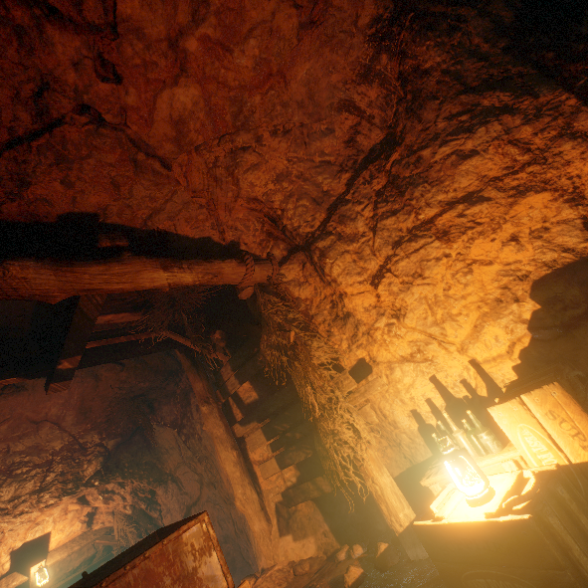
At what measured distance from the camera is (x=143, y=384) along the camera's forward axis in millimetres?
7077

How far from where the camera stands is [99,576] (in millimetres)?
3352

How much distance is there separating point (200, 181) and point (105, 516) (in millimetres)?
9995

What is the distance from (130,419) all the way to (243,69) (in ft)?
24.4

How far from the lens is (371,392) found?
12.8 ft

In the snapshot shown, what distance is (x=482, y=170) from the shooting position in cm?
310

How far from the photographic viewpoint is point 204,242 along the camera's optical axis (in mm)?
4156

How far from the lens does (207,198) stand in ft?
12.5

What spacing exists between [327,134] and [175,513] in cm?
944

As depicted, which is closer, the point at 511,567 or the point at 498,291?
the point at 511,567

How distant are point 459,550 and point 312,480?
8.38 ft

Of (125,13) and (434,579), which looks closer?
(125,13)

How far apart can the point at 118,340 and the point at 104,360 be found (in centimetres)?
37

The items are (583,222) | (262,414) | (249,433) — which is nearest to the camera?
(583,222)

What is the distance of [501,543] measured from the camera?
2.10 meters

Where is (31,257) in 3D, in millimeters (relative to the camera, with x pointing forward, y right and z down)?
(2528, -2090, -288)

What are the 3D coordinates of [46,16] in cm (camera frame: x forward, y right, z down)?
(198, -151, -169)

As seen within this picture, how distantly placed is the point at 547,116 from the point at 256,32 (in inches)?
100

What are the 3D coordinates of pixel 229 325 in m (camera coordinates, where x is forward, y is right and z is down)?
(4.94, -1.01, 0.50)

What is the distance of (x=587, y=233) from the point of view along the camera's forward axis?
2.73m

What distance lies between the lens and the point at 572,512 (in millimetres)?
2112

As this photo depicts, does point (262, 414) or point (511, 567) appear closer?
point (511, 567)

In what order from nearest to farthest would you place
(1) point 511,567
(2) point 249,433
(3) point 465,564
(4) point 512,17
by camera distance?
(1) point 511,567, (3) point 465,564, (4) point 512,17, (2) point 249,433
